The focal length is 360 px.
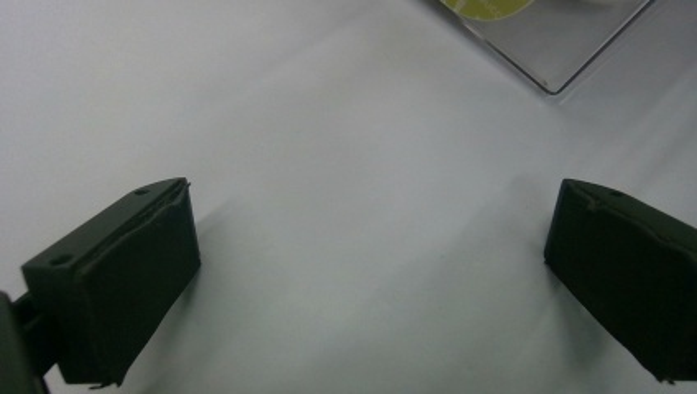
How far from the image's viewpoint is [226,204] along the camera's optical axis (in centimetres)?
10.2

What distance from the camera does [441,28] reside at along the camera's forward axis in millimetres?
129

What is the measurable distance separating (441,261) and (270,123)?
0.217ft

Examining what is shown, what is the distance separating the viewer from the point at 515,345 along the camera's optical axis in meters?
0.088

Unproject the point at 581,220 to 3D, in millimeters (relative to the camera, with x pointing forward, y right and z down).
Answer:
(75, 49, 5)

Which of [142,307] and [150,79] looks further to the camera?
[150,79]

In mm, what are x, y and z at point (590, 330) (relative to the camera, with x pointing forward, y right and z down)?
(86, 59, 32)

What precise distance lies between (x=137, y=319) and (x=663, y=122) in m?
0.155

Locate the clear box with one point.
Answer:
[546,58]

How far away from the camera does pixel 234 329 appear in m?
0.089

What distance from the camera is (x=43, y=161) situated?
0.107m

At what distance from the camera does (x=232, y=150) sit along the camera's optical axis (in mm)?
109

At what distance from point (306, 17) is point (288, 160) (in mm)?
60

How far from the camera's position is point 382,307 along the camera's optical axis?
0.091m

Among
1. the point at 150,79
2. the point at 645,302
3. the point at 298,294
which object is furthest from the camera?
the point at 150,79

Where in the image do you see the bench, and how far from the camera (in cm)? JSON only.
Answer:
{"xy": [346, 163], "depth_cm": 10.8}

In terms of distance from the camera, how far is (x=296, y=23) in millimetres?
130

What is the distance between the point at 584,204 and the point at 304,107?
8.2cm

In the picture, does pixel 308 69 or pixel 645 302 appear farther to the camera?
pixel 308 69
